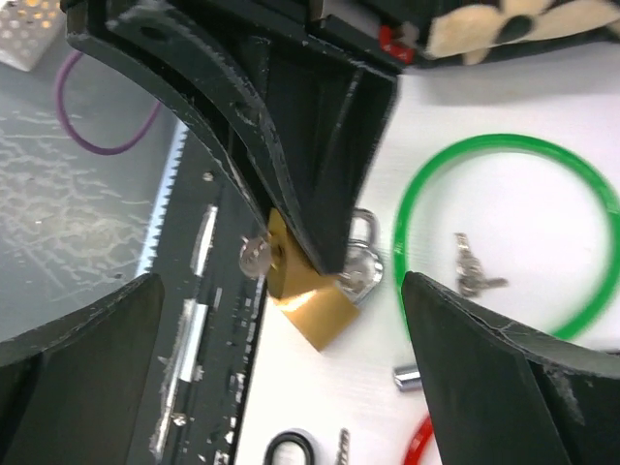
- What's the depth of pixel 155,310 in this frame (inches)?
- 5.5 inches
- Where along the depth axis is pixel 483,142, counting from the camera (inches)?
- 15.8 inches
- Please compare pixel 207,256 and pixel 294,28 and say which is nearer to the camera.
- pixel 294,28
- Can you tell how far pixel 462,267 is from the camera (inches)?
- 14.7 inches
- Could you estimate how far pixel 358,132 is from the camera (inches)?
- 6.5 inches
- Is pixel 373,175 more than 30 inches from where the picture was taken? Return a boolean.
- false
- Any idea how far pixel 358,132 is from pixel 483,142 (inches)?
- 11.0 inches
